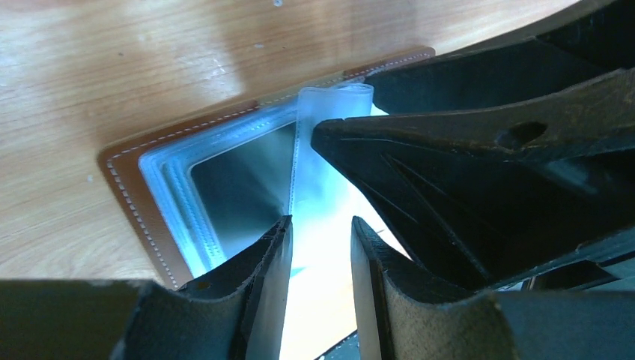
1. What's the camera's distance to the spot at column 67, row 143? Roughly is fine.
It's 4 inches away.
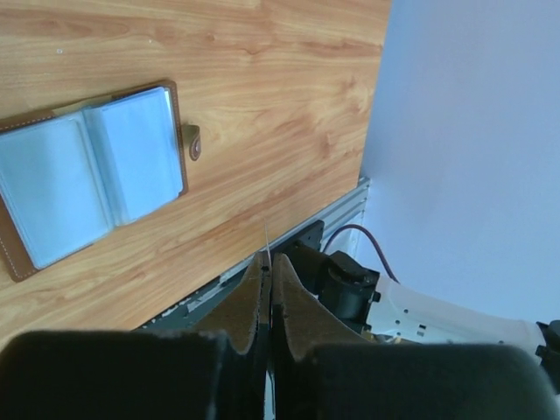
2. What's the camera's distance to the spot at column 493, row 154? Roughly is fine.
It's 26 inches away.
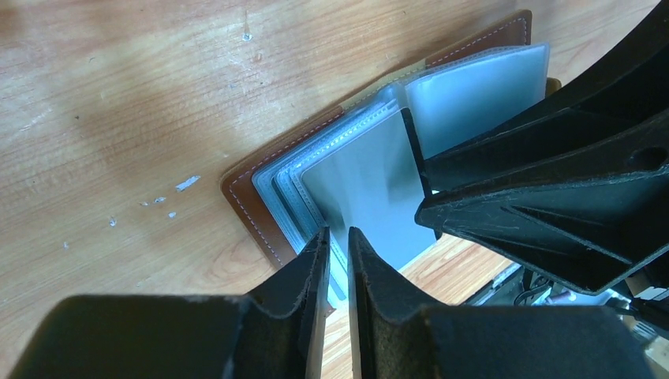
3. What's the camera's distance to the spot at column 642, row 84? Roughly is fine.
It's 5 inches away.
